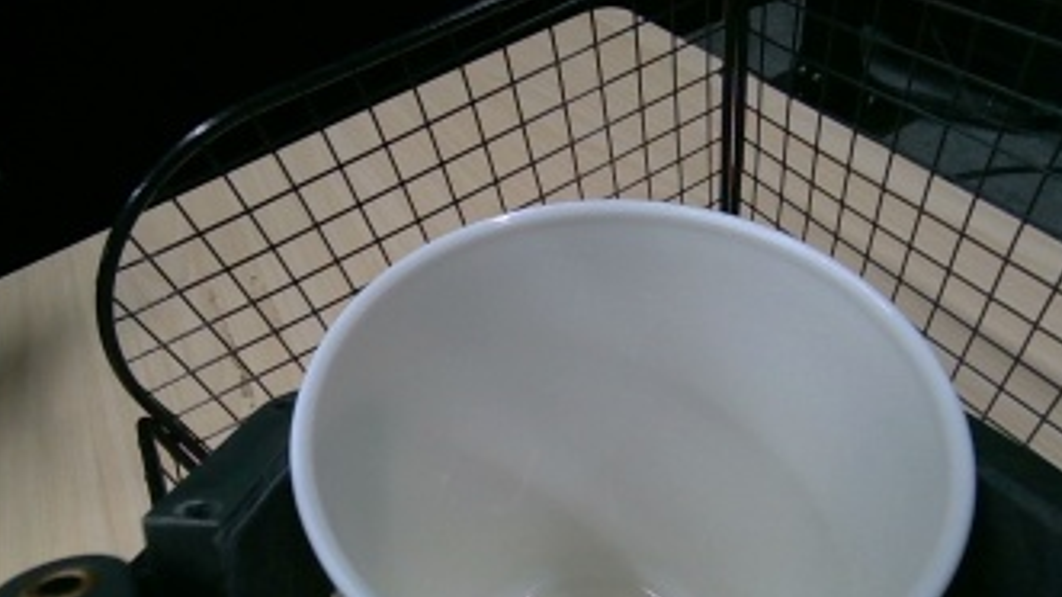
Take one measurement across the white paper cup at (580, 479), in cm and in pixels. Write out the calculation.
Physical span ≈ 6.1 cm
Opposite edges: (293, 479), (973, 479)
Span in pixels = 973 - 293 = 680 px
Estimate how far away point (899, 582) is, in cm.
6.7
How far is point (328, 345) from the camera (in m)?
0.07
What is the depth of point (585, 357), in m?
0.10
